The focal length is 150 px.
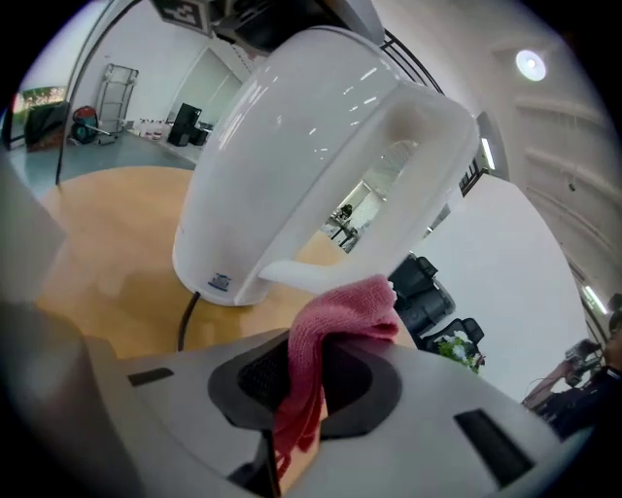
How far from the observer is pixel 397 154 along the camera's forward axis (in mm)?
2683

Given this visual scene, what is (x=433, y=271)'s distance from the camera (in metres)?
1.543

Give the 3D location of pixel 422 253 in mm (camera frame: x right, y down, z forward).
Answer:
(2324, -42, 2538)

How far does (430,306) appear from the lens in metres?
1.455

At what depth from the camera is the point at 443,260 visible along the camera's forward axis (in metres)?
2.099

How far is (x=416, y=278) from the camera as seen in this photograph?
1746mm

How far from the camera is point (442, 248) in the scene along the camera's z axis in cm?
219.8

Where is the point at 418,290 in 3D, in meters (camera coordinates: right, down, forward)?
(1.466, 0.460, 1.650)

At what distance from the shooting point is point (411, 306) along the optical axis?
1.639 metres

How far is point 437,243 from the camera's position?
2.325 m

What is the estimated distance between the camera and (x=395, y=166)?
3315mm
